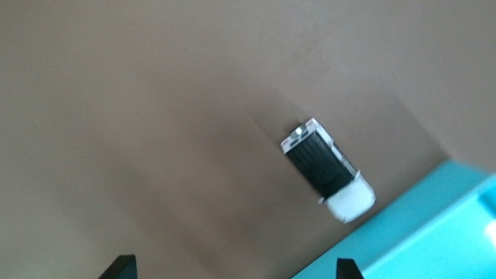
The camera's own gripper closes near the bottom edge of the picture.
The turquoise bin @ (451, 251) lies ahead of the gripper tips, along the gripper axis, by 247 mm.
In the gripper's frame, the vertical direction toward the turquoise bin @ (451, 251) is down.
